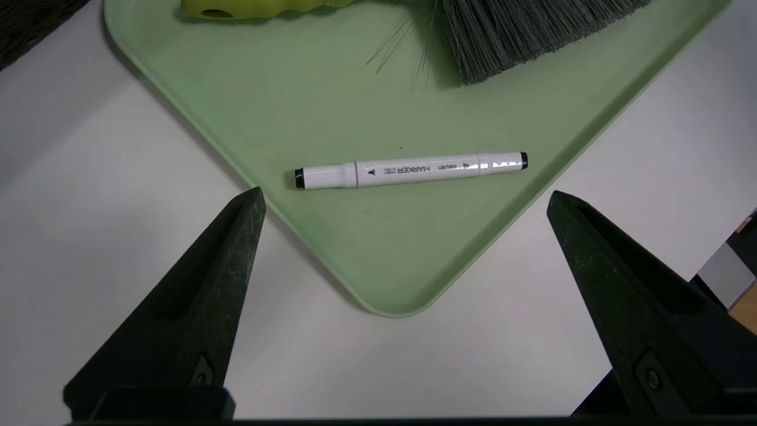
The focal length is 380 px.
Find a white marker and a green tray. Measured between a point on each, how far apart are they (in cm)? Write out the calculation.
White marker: at (387, 172), depth ≈ 23.4 cm
Green tray: at (269, 81), depth ≈ 23.8 cm
Difference across the image ≈ 9.4 cm
Depth difference = 23.8 − 23.4 = 0.4 cm
Distance = √(difference across the image² + depth difference²) = √(9.4² + 0.4²) = 9.4 cm
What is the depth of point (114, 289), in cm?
22.6
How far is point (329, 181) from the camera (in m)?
0.23
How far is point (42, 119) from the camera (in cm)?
22.1
